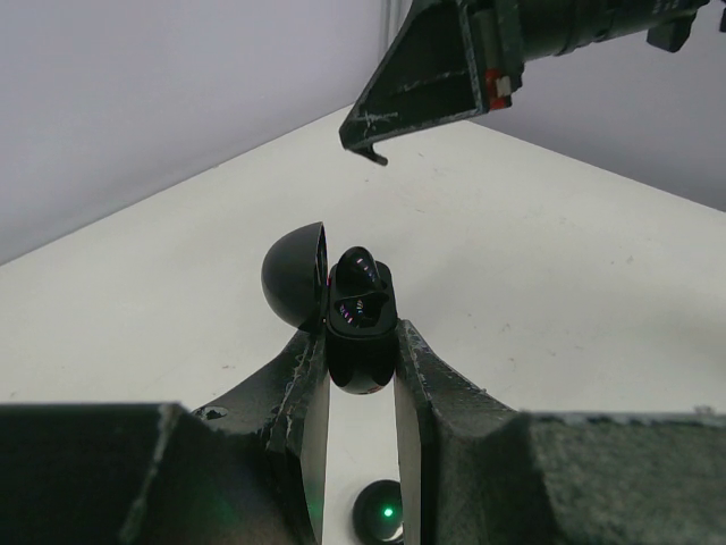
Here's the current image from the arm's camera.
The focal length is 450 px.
Point <47, 34> lies at roughly 44.4cm from the camera.
Between point <446, 75> and point <290, 250>, the greater distance from the camera belongs to point <446, 75>.
Between point <461, 57> and point <607, 311>, the greater distance from the camera belongs to point <607, 311>.
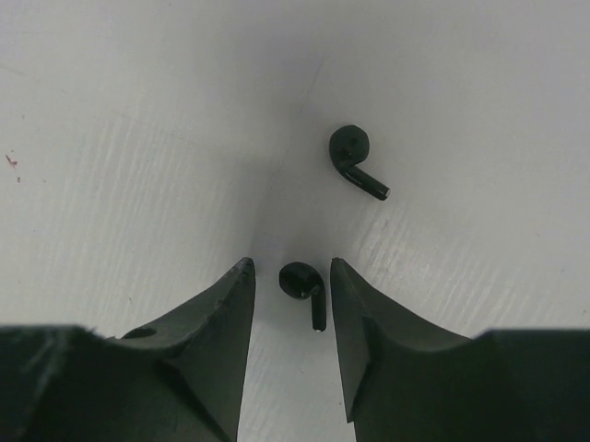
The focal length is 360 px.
Point <248, 175> lies at roughly 14.6cm from the camera.
Between point <205, 308> and point <250, 40>, the greater distance from the camera belongs to point <250, 40>.
Between point <264, 383> and point <308, 87>, the greater distance from the camera belongs to point <264, 383>.
